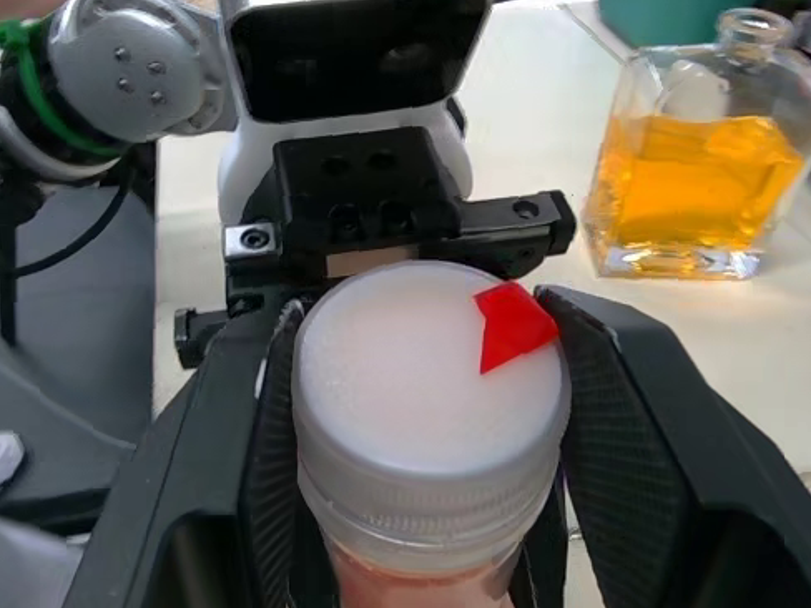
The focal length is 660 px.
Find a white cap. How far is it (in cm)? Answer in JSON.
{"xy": [431, 454], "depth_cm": 7.7}
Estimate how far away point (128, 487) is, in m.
0.061
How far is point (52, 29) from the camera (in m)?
0.227
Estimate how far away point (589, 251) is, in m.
0.390
